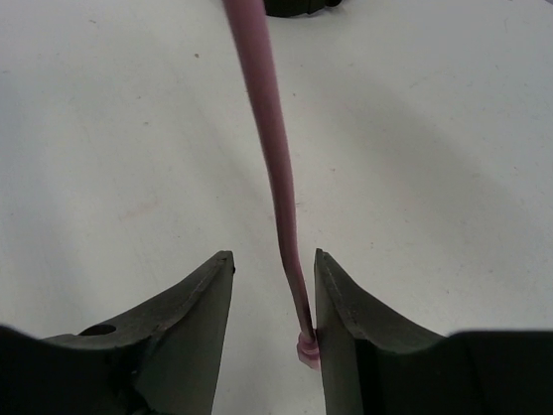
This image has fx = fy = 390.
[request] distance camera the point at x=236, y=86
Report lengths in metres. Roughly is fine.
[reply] 0.36 m
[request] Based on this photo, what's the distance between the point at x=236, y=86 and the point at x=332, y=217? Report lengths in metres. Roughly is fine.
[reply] 0.16 m
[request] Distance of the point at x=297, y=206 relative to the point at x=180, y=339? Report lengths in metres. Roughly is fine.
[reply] 0.20 m
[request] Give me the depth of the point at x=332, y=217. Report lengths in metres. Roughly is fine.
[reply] 0.28 m
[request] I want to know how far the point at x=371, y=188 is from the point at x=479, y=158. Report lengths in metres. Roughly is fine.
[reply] 0.11 m
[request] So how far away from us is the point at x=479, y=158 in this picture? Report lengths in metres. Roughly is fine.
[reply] 0.33 m
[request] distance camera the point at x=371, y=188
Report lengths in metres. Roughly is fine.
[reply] 0.30 m
